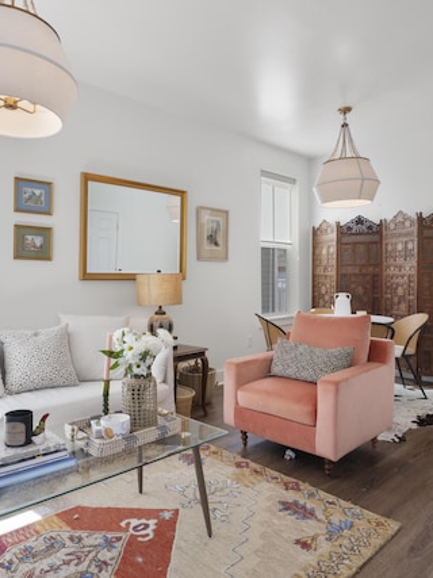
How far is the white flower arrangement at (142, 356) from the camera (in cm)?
201.6
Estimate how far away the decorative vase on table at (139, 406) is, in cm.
204.9
